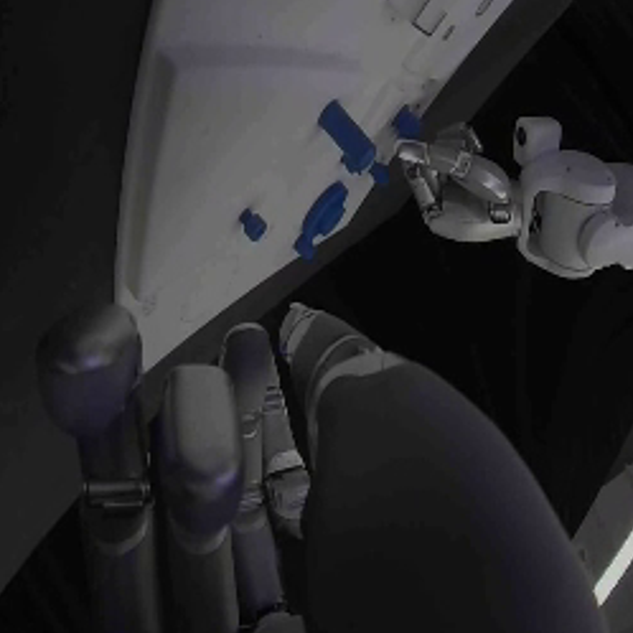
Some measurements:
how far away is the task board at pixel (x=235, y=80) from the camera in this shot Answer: roughly 13.4cm
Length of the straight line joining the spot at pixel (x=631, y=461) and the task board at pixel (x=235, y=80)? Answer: roughly 284.8cm
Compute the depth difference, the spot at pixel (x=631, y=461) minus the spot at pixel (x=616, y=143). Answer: roughly 84.2cm
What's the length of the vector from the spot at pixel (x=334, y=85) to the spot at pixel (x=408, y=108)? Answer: roughly 16.1cm
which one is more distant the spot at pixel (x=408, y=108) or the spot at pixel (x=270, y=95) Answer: the spot at pixel (x=408, y=108)
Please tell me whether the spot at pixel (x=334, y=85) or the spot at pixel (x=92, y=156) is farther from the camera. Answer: the spot at pixel (x=334, y=85)
